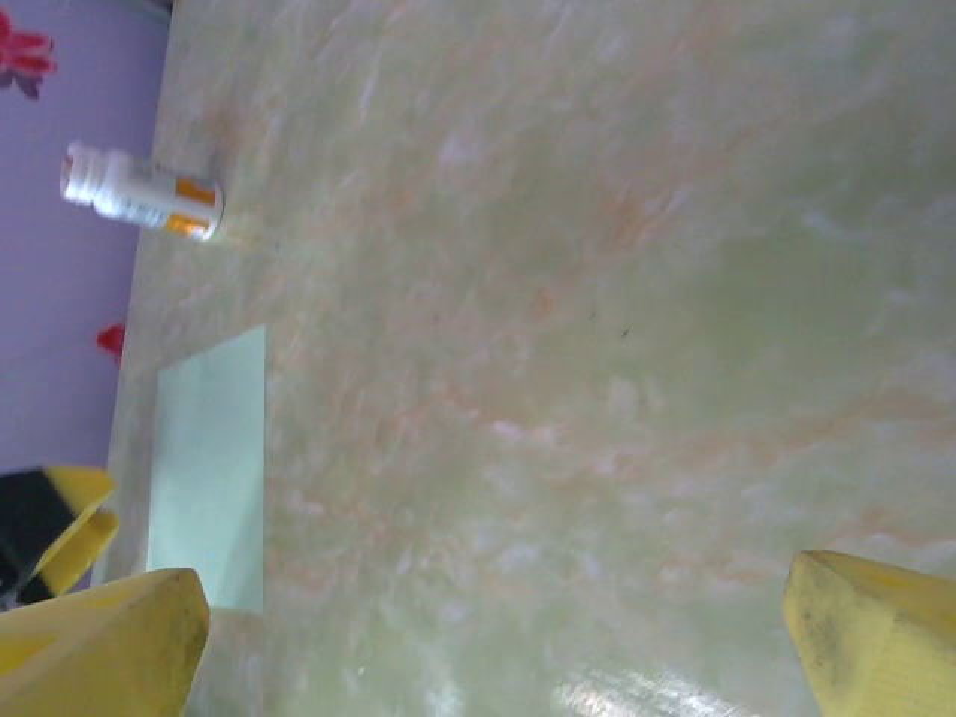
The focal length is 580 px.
Q: If the camera's far clipping plane were pulled steadily inward, which of the marble or the small white bottle at column 127, row 187 would get clipped first?
A: The small white bottle
Q: If the image centre were the origin and the x-axis pointed right, would the paper at column 211, row 399's x value be positive or negative?
A: Negative
Q: Scanning the photo from right to left, which object comes up first: the small white bottle at column 127, row 187 or the marble?
A: The marble
Q: From the camera's view, which side of the marble faces away from the small white bottle at column 127, row 187, left or right, so a sideways reach there won't hit the small white bottle at column 127, row 187?
A: Right
Q: Would shoving the paper at column 211, row 399 leftward bring it closer to the middle of the picture?
A: No
